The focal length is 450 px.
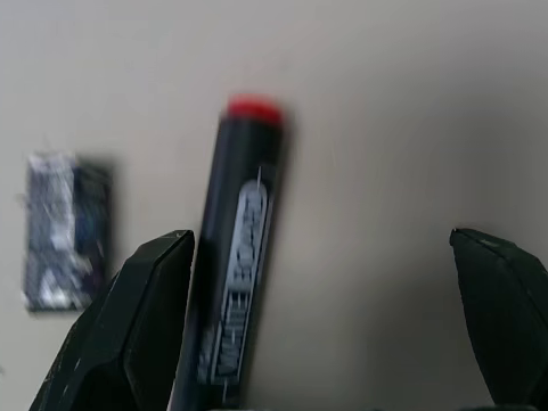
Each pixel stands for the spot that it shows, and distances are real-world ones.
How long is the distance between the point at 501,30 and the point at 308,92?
0.06 metres

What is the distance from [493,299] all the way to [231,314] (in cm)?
6.4

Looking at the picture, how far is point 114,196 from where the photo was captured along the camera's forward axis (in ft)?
0.45

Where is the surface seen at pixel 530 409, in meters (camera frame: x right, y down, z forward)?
(0.036, 0.029, 0.060)

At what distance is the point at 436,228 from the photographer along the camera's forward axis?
0.13 m

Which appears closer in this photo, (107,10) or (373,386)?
(373,386)

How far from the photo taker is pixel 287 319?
12.7 cm

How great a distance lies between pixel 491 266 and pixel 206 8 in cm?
11.3

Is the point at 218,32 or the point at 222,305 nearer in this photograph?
the point at 222,305

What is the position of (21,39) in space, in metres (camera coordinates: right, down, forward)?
(-0.082, -0.054, 0.148)

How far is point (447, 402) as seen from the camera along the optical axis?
0.395 feet

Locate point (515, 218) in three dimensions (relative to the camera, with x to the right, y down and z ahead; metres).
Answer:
(0.069, 0.004, 0.126)

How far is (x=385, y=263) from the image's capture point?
12.7 cm

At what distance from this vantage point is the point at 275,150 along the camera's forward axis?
0.413ft

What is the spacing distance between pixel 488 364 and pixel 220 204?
2.97 inches

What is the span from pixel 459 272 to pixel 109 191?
0.335ft

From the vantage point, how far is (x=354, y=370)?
12.4 centimetres

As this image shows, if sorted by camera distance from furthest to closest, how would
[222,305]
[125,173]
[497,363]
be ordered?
[125,173]
[222,305]
[497,363]

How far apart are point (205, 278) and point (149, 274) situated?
1.12 inches

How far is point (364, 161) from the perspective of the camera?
0.13 metres

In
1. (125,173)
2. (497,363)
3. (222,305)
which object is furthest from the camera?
(125,173)

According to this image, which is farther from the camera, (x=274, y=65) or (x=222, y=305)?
(x=274, y=65)

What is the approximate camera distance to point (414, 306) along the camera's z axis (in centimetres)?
12.5
